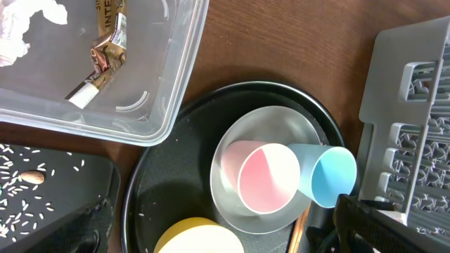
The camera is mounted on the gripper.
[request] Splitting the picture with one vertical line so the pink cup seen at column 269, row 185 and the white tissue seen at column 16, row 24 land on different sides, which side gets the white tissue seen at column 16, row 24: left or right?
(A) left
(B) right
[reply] A
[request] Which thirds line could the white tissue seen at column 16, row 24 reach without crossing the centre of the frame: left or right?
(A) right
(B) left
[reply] B
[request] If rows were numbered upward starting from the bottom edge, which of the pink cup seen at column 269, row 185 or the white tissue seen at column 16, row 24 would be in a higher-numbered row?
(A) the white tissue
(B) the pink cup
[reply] A
